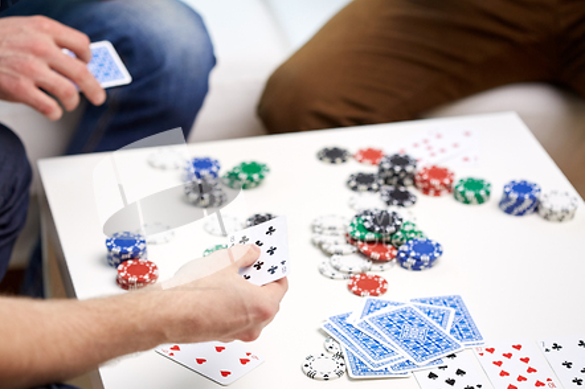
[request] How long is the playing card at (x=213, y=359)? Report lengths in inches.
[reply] 3.6 in
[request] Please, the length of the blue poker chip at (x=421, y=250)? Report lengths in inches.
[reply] 1.6 in
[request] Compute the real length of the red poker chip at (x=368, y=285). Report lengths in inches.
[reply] 1.4 in
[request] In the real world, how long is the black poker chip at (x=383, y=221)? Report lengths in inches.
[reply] 1.5 in
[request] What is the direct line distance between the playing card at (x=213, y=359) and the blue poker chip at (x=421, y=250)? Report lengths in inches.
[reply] 9.3 in
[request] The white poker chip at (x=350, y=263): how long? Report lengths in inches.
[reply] 1.6 in
